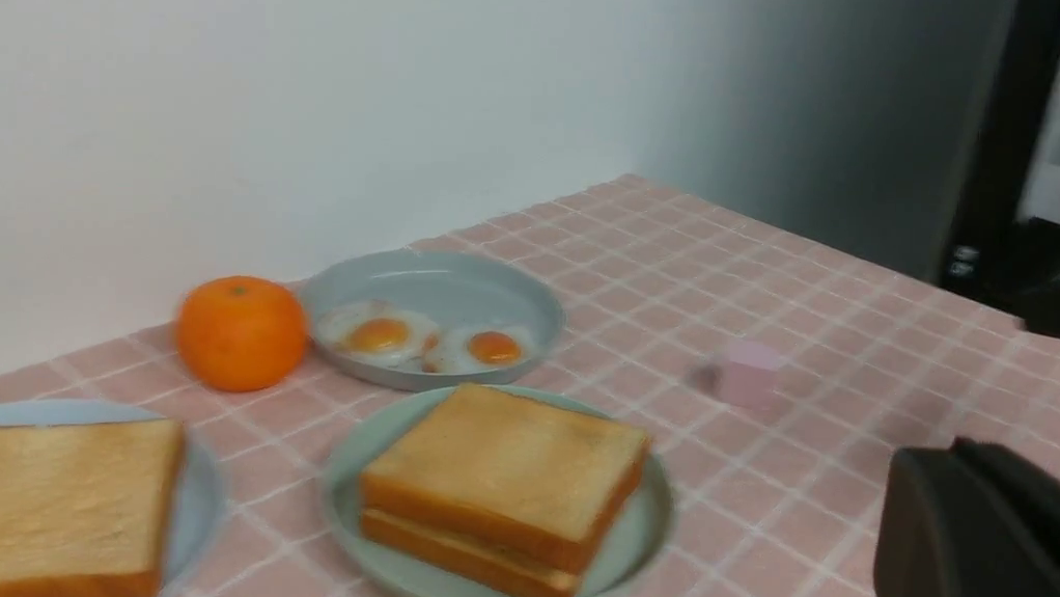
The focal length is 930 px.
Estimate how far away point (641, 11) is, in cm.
93.8
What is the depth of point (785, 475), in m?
0.601
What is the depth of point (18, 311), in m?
0.582
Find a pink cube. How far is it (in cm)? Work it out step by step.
Pixel: (749, 364)
Edge pixels: (739, 406), (755, 342)
Span in the image = sqrt((755 - 739)**2 + (406 - 342)**2) = 66 px
Actual span ~ 4.9 cm
Distance = focal length * actual span / span in the image = 930 * 4.9 / 66 = 69.0 cm
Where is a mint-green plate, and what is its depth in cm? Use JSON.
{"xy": [440, 593], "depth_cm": 45.7}
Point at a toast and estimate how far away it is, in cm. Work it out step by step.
Pixel: (509, 470)
Edge pixels: (403, 435), (621, 506)
Span in the image = sqrt((621 - 403)**2 + (506 - 435)**2) = 229 px
Actual span ~ 12.0 cm
Distance = focal length * actual span / span in the image = 930 * 12.0 / 229 = 48.7 cm
